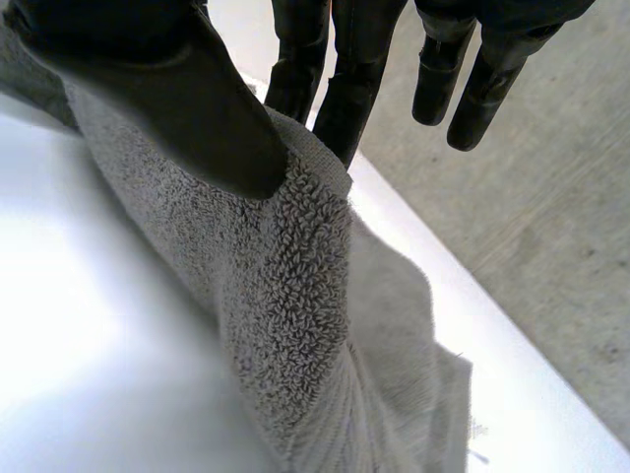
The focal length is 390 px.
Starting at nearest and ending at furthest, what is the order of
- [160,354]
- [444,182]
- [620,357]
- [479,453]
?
[160,354] → [479,453] → [620,357] → [444,182]

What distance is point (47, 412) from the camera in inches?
6.23

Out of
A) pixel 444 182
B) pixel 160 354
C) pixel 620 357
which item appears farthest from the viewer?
pixel 444 182

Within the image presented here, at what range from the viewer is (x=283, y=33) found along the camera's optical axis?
0.483ft

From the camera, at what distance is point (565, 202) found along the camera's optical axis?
0.586m

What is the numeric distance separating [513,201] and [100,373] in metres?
0.645

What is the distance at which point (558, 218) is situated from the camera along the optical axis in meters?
0.589

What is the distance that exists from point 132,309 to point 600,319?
0.600 metres

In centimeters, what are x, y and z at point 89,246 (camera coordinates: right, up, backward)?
(-13.4, -0.8, -23.2)

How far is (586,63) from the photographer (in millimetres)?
594

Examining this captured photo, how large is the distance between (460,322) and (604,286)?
22.9cm

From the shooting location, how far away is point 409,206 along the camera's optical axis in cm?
78.2

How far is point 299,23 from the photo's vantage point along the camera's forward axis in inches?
5.59

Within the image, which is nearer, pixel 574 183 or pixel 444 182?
pixel 574 183

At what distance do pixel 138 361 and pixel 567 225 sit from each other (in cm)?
61.6

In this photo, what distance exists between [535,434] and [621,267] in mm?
288

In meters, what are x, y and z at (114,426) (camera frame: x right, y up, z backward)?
(-0.085, -0.083, -0.166)

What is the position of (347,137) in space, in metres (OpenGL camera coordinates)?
(0.014, 0.036, -0.145)

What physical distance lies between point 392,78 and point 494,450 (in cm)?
76.2

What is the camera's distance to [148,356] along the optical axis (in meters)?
0.197

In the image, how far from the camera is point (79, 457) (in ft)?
0.494

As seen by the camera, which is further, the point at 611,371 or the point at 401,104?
the point at 401,104
